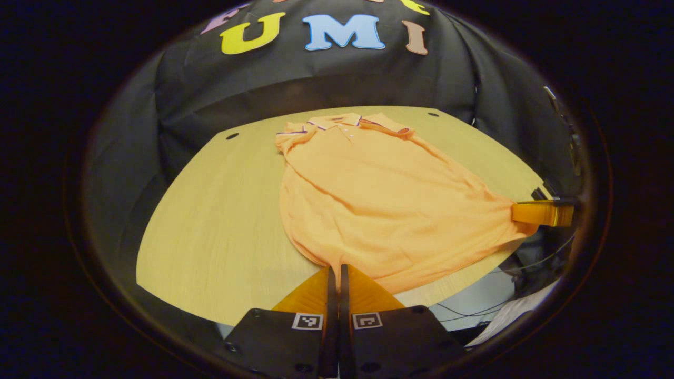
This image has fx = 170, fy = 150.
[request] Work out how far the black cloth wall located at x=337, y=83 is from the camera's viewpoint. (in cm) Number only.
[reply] 57.3
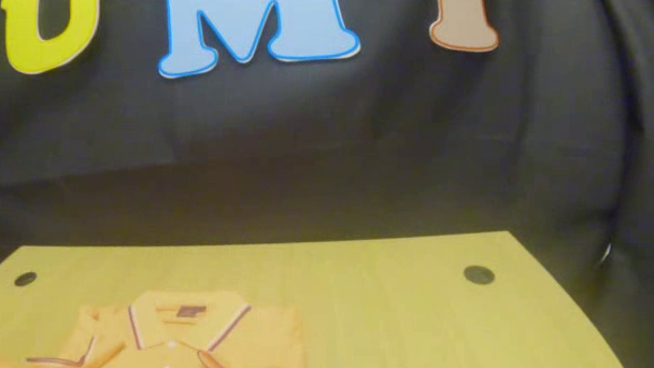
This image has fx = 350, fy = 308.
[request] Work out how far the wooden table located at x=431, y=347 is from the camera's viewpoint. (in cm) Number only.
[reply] 35.4
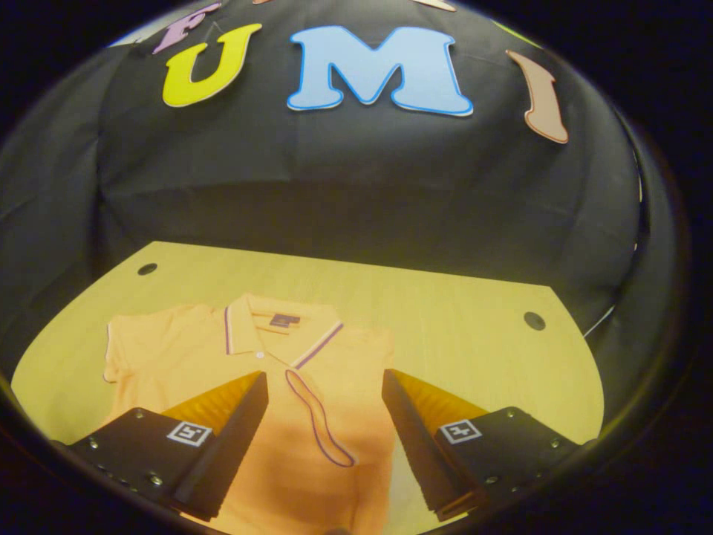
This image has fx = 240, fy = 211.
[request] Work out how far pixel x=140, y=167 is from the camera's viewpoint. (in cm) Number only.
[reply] 38.1
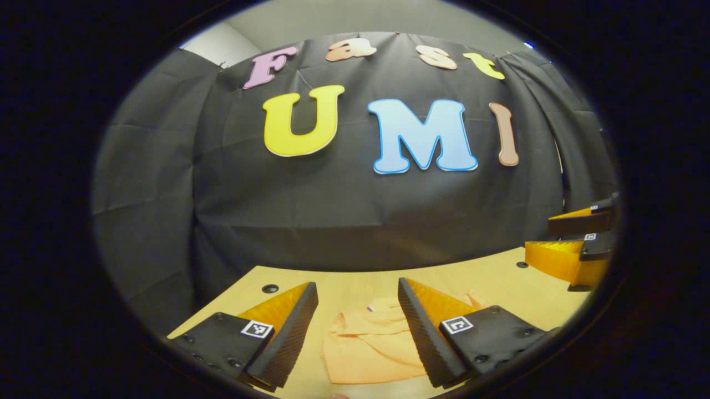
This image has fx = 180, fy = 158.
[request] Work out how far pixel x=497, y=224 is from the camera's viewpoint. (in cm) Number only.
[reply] 48.9
